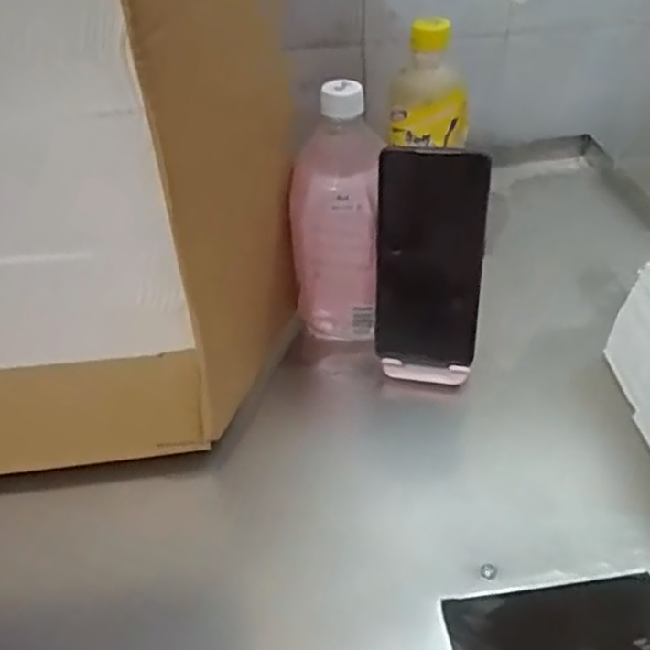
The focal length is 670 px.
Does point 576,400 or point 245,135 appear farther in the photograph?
point 576,400

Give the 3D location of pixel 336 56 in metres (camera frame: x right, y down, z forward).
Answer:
(0.012, -0.276, 0.688)

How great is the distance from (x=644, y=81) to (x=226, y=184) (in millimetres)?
572

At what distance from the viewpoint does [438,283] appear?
48.8cm

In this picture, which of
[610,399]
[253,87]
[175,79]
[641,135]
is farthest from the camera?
[641,135]

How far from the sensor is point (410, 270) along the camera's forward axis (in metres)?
0.489

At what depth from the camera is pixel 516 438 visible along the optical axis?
1.634ft

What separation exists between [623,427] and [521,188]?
34.0 cm

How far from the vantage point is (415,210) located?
1.538 feet

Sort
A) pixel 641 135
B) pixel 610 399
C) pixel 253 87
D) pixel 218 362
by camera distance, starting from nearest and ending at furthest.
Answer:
pixel 253 87 → pixel 218 362 → pixel 610 399 → pixel 641 135

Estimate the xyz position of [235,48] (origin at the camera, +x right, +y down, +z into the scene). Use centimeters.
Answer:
(-5.0, -15.4, 37.3)

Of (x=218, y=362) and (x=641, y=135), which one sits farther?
(x=641, y=135)

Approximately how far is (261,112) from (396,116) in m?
0.168

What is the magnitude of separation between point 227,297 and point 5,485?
204 millimetres

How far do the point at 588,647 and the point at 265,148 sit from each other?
16.10 inches

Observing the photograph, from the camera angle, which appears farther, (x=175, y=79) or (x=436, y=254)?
(x=436, y=254)

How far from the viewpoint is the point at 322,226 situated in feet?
1.608

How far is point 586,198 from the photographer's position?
0.714m

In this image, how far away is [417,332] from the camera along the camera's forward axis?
51.0 centimetres

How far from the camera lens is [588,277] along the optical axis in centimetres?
60.8

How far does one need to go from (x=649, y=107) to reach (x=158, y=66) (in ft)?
2.105

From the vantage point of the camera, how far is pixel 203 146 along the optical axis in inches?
14.37

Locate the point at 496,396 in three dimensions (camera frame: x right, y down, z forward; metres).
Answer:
(0.133, 0.056, 0.517)
